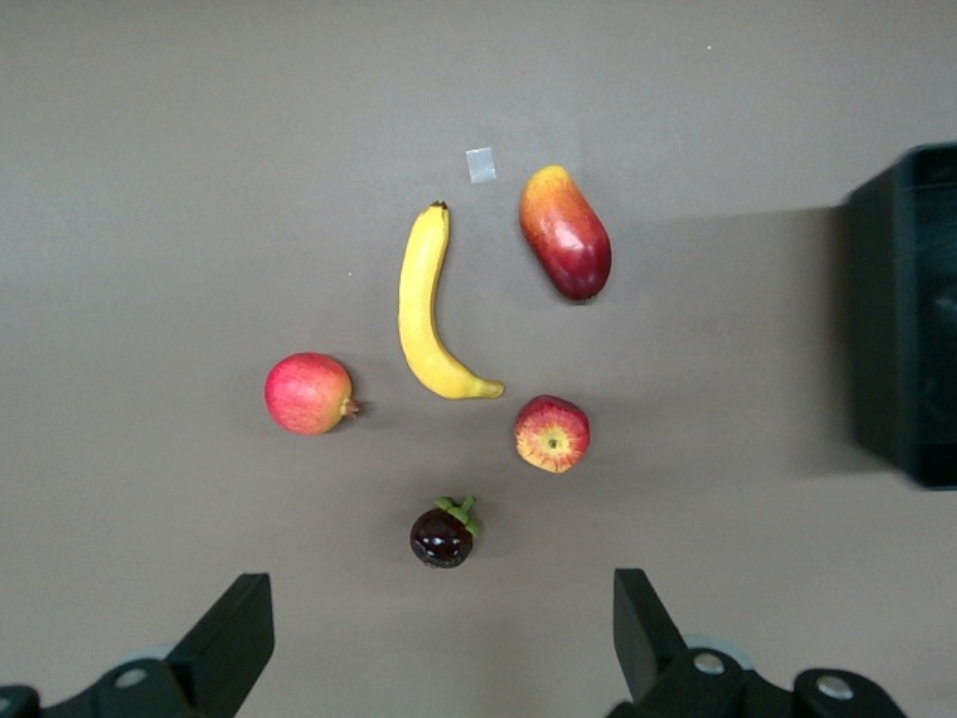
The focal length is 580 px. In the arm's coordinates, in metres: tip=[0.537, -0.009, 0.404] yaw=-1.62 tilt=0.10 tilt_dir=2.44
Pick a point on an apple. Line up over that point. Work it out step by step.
Apple: at (554, 433)
Where the gripper would land: (497, 360)
Gap right in the picture: about 0.052 m
Gap up in the picture: about -0.057 m
Picture right, in the arm's axes = (cos(yaw), sin(yaw)) = (cos(-1.62), sin(-1.62)) = (-0.049, -0.999)
Picture up, in the arm's axes = (-sin(yaw), cos(yaw)) = (0.999, -0.049)
Move = gap right * picture right + gap up * picture up = 0.052 * (-0.049, -0.999) + (-0.057) * (0.999, -0.049) = (-0.059, -0.049) m
Goal = tip + move = (0.537, -0.009) + (-0.059, -0.049) = (0.478, -0.058) m
Length of the move = sqrt((-0.059)^2 + (-0.049)^2) = 0.077 m
Lined up already (within 0.02 m)? 0.077 >= 0.02, so no
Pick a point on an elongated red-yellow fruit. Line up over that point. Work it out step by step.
Elongated red-yellow fruit: at (565, 235)
Where the gripper would land: (497, 360)
Gap right in the picture: about 0.062 m
Gap up in the picture: about 0.114 m
Picture right, in the arm's axes = (cos(yaw), sin(yaw)) = (cos(-1.62), sin(-1.62)) = (-0.049, -0.999)
Picture up, in the arm's axes = (-sin(yaw), cos(yaw)) = (0.999, -0.049)
Move = gap right * picture right + gap up * picture up = 0.062 * (-0.049, -0.999) + 0.114 * (0.999, -0.049) = (0.111, -0.068) m
Goal = tip + move = (0.537, -0.009) + (0.111, -0.068) = (0.648, -0.077) m
Length of the move = sqrt(0.111^2 + (-0.068)^2) = 0.130 m
Lined up already (within 0.02 m)? 0.130 >= 0.02, so no
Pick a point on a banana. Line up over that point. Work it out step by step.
Banana: at (443, 374)
Where the gripper would land: (497, 360)
Gap right in the picture: about -0.049 m
Gap up in the picture: about -0.008 m
Picture right, in the arm's axes = (cos(yaw), sin(yaw)) = (cos(-1.62), sin(-1.62)) = (-0.049, -0.999)
Picture up, in the arm's axes = (-sin(yaw), cos(yaw)) = (0.999, -0.049)
Move = gap right * picture right + gap up * picture up = -0.049 * (-0.049, -0.999) + (-0.008) * (0.999, -0.049) = (-0.006, 0.049) m
Goal = tip + move = (0.537, -0.009) + (-0.006, 0.049) = (0.531, 0.040) m
Length of the move = sqrt((-0.006)^2 + 0.049^2) = 0.049 m
Lined up already (within 0.02 m)? 0.049 >= 0.02, so no
